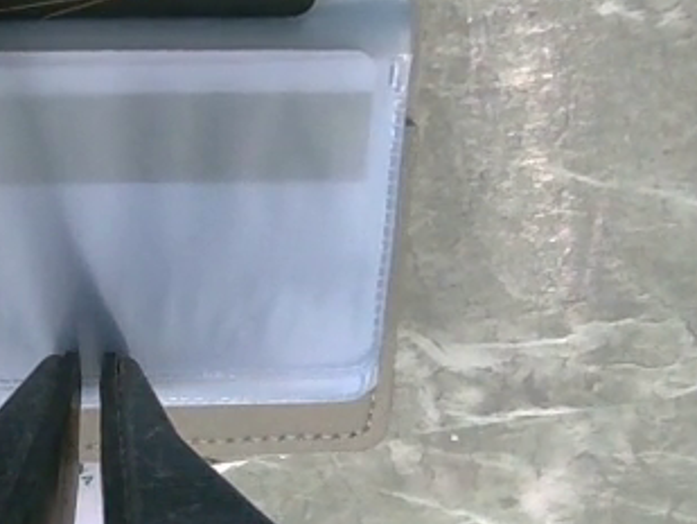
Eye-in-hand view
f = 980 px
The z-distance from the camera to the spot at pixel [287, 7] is 13.0 cm.
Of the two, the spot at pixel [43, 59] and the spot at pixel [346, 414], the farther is the spot at pixel [346, 414].
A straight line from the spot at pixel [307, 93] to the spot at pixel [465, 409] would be 6.6 cm long.
